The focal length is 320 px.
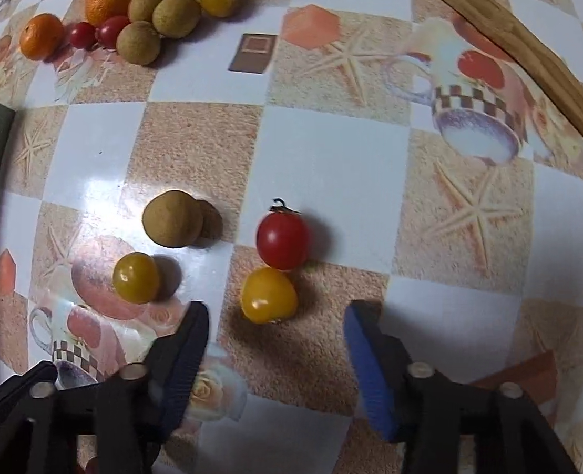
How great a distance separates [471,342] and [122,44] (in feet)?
0.734

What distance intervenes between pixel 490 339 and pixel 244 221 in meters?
0.121

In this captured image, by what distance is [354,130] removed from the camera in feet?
0.435

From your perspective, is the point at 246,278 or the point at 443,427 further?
the point at 246,278

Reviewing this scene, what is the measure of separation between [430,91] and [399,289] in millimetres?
90

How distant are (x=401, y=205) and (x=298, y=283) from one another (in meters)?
0.053

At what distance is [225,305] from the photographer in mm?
135

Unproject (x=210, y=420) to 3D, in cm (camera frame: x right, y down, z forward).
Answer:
(-3.7, 8.7, 13.2)

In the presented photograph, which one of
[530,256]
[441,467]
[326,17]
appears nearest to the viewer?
[441,467]

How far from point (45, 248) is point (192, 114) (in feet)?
0.391

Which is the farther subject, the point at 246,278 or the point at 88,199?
the point at 88,199

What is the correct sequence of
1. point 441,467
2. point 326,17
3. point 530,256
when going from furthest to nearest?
point 326,17, point 530,256, point 441,467

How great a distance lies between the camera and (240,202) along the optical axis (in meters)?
0.137

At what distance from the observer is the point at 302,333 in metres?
0.130

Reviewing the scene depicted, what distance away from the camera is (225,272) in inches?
5.35

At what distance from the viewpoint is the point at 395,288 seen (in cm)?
12.6

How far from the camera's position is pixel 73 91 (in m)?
0.158

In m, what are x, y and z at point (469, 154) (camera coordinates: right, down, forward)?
(0.079, -0.036, 0.125)

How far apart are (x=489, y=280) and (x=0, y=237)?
0.295 m

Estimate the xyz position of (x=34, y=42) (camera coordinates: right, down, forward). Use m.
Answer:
(-0.181, -0.138, 0.142)

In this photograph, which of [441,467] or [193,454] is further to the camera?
[193,454]

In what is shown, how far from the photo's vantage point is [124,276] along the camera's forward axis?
12.3 cm

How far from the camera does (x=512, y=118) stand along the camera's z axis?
0.122 meters
